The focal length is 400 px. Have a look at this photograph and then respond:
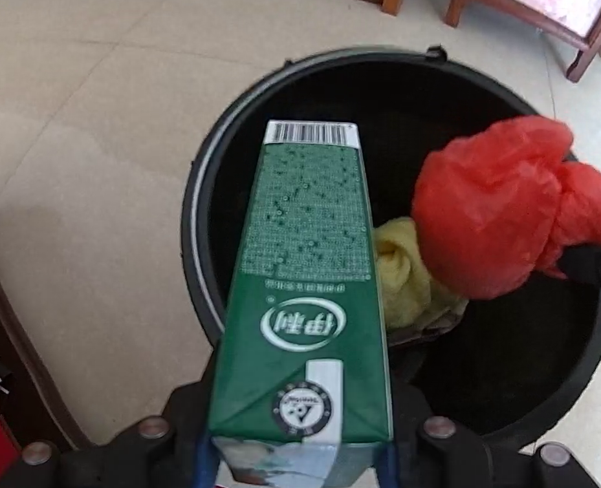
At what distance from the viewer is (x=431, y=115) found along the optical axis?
0.271 meters

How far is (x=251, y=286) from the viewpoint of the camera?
0.320 ft

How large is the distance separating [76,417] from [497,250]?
16.82 inches

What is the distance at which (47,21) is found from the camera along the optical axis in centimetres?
65.7

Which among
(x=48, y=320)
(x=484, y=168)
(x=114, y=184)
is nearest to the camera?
(x=484, y=168)

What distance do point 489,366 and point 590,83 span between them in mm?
768

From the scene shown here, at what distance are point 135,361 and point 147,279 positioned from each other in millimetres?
94

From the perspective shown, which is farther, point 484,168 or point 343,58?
point 343,58

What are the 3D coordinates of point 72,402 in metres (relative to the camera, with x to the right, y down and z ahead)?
(-0.251, 0.174, 0.358)

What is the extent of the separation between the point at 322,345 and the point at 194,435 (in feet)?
0.114

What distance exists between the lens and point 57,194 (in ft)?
1.526

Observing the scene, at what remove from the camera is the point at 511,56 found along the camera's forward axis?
0.633m

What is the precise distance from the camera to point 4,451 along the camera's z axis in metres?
0.155

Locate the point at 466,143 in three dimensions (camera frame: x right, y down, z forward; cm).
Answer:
(6.8, -4.1, 14.7)

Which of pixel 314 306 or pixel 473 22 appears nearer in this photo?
pixel 314 306

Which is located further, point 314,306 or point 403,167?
point 403,167

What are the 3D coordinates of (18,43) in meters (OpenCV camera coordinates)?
(-0.624, -0.453, 0.628)

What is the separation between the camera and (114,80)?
0.559 meters

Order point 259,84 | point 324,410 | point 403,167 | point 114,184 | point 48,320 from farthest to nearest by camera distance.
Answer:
point 114,184 → point 48,320 → point 403,167 → point 259,84 → point 324,410

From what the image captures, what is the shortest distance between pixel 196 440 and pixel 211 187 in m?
0.137

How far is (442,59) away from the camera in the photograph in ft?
0.766

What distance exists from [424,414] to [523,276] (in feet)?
0.298

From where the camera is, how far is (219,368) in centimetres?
8.2
